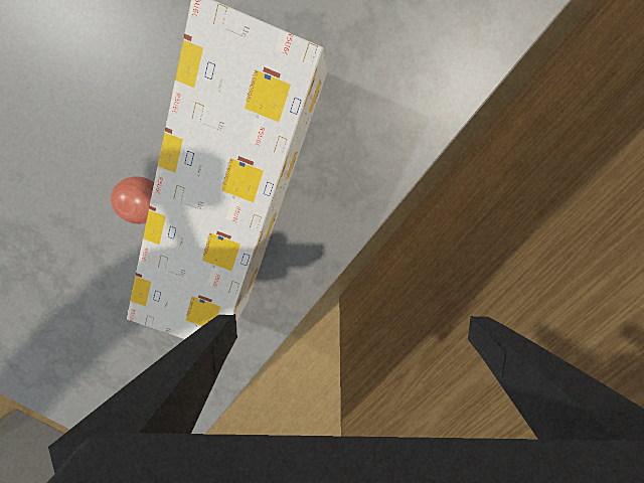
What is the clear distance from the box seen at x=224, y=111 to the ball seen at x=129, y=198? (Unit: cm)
About 1.9 cm
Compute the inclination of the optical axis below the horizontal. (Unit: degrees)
About 71 deg
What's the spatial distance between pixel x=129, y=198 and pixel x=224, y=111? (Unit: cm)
About 12.9 cm
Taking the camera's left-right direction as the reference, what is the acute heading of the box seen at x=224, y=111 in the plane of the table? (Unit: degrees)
About 69 deg
